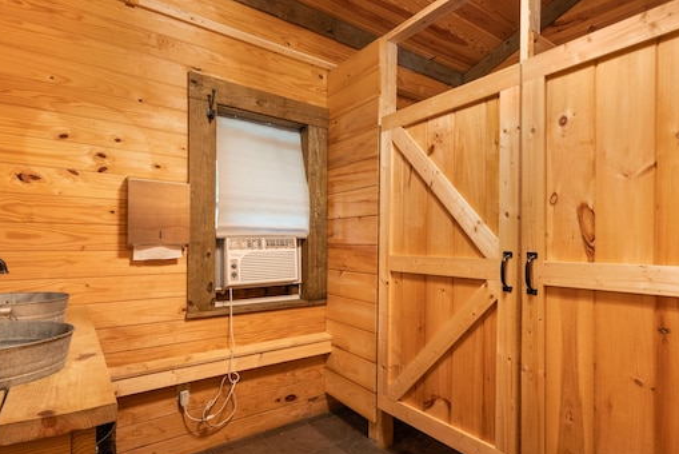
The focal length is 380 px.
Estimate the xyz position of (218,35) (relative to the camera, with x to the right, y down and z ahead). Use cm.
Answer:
(-70, -112, 236)

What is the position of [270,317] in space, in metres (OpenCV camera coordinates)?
(-0.44, 0.58, 2.47)

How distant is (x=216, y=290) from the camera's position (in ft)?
7.90

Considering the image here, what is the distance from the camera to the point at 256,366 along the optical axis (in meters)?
2.33

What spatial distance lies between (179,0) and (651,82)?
2.32 metres

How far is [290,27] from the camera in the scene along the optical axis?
2628mm

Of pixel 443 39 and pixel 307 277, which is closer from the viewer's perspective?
pixel 307 277

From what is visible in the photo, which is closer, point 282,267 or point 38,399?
point 38,399

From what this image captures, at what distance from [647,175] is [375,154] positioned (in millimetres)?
1396

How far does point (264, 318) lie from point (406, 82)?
2216 millimetres

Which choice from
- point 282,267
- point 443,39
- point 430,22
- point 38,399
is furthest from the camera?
point 443,39

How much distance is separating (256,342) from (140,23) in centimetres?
188

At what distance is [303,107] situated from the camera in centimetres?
262

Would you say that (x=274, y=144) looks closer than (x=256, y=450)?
No

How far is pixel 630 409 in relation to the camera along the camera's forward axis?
3.92ft

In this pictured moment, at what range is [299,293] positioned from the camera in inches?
105

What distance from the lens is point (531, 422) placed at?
1.44m

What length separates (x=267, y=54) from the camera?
2525 mm

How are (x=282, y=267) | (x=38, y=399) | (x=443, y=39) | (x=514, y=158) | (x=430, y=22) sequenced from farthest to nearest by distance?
(x=443, y=39) → (x=282, y=267) → (x=430, y=22) → (x=514, y=158) → (x=38, y=399)

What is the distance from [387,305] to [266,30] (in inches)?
74.3

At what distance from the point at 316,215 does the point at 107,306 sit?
129 centimetres

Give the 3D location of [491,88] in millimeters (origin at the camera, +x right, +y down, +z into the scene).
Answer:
(672, -605, 1653)

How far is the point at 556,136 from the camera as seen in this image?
1.43 metres
